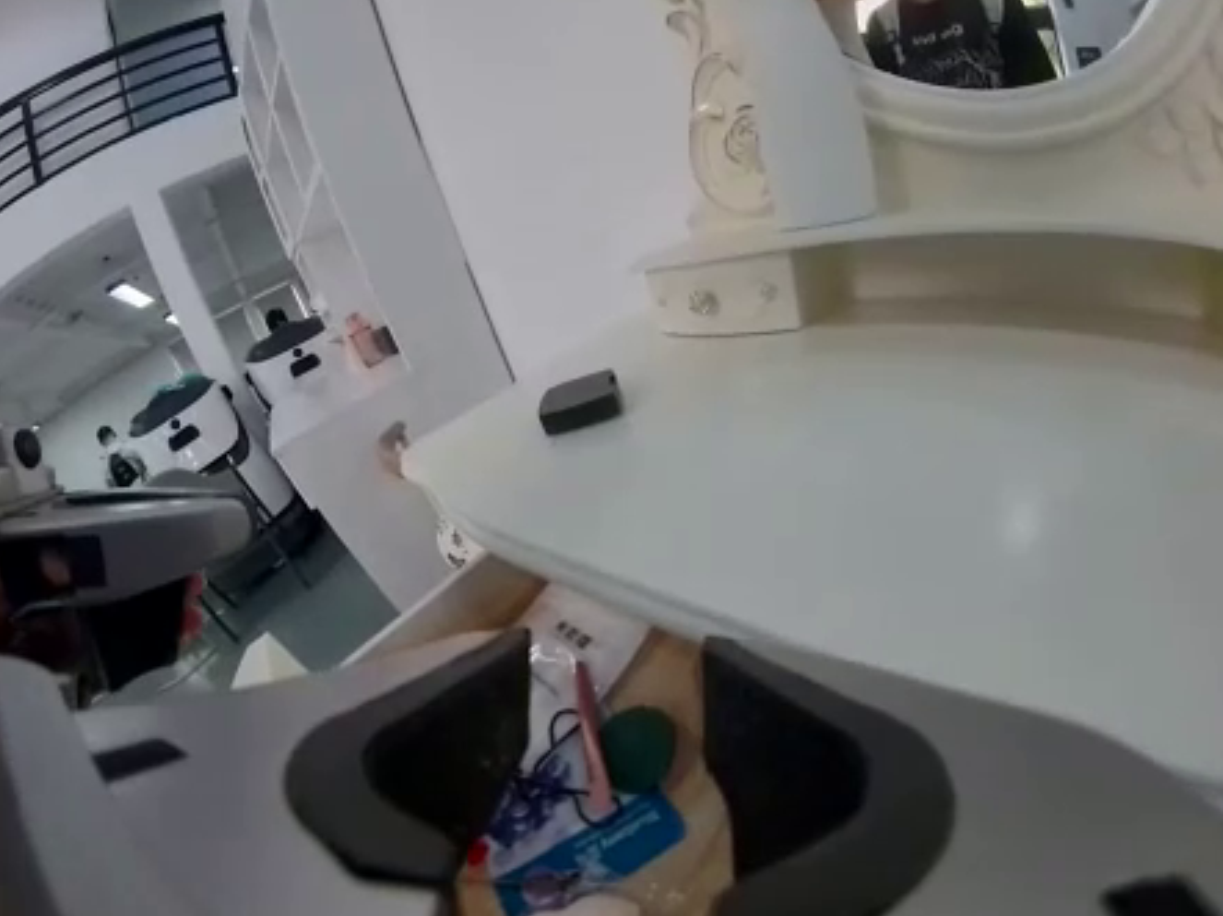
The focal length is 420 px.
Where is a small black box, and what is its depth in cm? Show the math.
Position in the image: (582, 399)
Edges: (540, 414), (620, 391)
Size in the image = sqrt((620 - 540)^2 + (414 - 391)^2) = 83 px
Actual size: about 6.4 cm
Distance from the camera = focal length * actual size / size in the image = 420 * 6.4 / 83 = 32.4 cm
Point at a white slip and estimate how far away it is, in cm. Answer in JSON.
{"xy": [582, 637], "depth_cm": 30.6}
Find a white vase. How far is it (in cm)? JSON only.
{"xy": [792, 89], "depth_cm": 26.3}
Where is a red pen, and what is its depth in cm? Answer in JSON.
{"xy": [587, 723], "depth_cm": 24.2}
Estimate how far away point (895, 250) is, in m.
0.351
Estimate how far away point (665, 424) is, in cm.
29.1
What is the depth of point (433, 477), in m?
0.339
